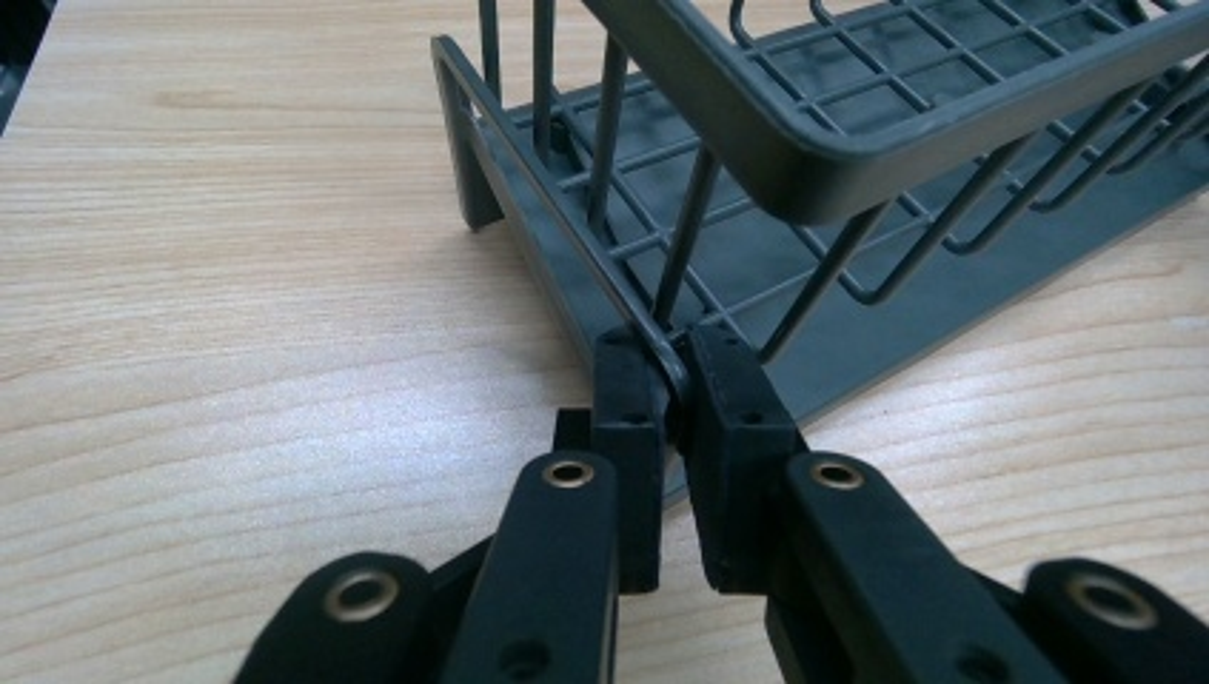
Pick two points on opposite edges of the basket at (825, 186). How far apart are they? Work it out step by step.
Actual size ≈ 21.2 cm
Opposite edges: (463, 210), (1161, 210)
Size in pixels = 1161 − 463 = 698 px
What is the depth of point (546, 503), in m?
0.064
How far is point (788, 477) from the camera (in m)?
0.069
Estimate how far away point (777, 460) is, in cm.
7.5
